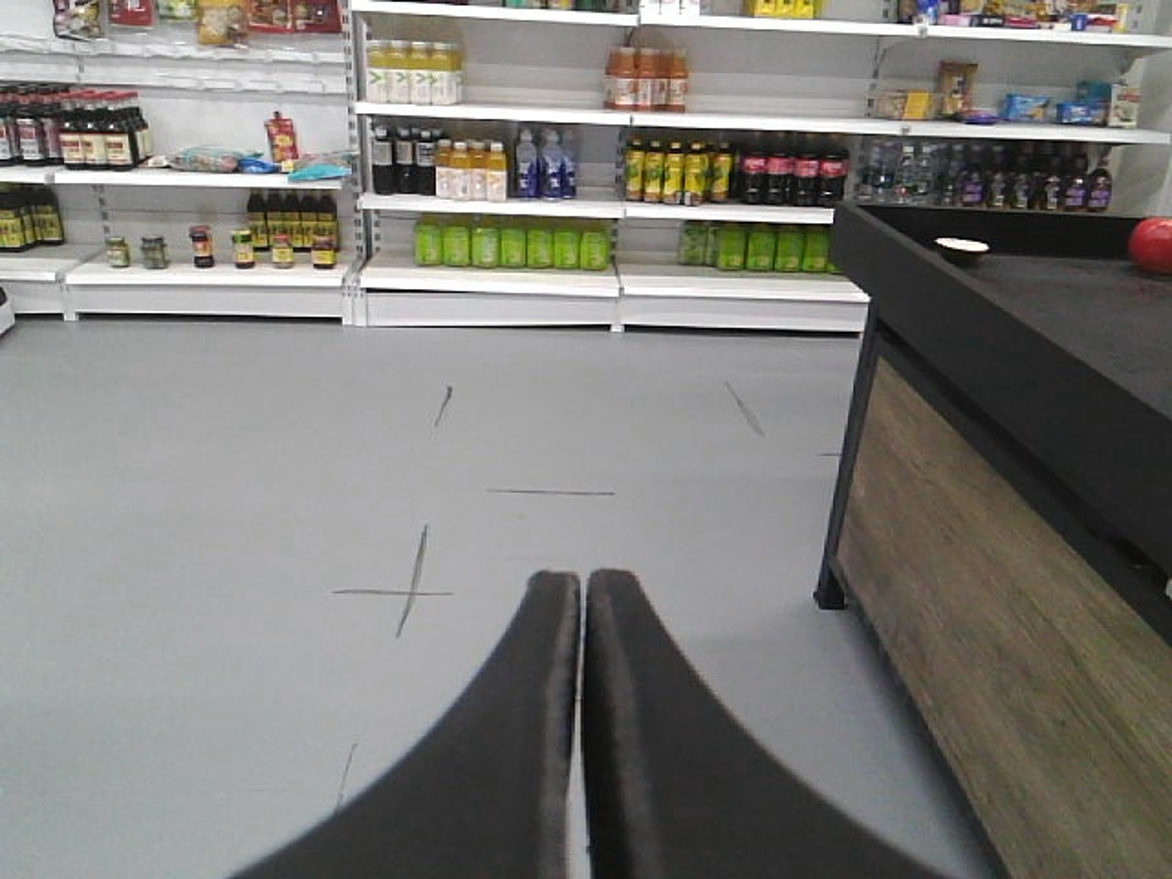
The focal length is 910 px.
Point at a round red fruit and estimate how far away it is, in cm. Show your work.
Pixel: (1152, 244)
Endpoints: (1150, 217), (1150, 273)
Size in the image = 273 - 217 = 56 px
True size ≈ 9.2 cm
Distance from the camera = focal length * true size / size in the image = 910 * 9.2 / 56 = 149.5 cm
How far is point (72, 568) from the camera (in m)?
1.771
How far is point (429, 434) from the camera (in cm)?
240.4
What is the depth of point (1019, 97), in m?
3.219
